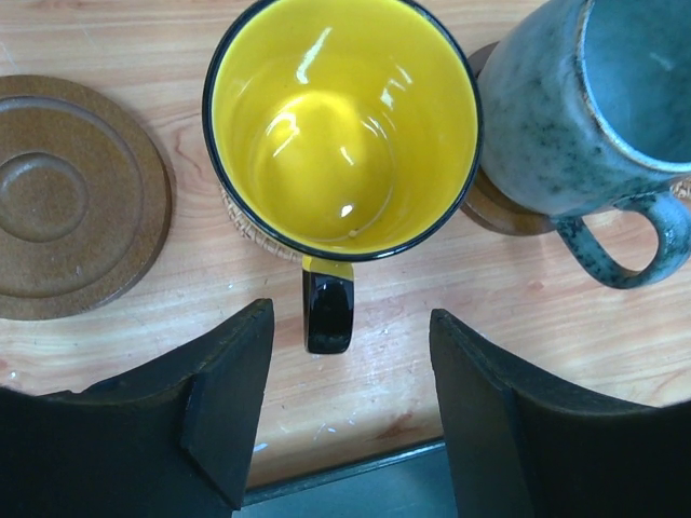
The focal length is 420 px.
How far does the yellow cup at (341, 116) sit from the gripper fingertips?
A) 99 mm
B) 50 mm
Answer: A) 99 mm
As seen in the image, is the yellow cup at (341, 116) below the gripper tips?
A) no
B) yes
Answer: A) no
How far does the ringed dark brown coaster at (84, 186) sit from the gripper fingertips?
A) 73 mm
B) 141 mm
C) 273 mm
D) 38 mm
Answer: B) 141 mm
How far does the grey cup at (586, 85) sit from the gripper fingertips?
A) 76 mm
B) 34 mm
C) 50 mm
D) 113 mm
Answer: D) 113 mm
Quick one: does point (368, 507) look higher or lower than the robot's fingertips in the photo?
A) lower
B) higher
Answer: A) lower
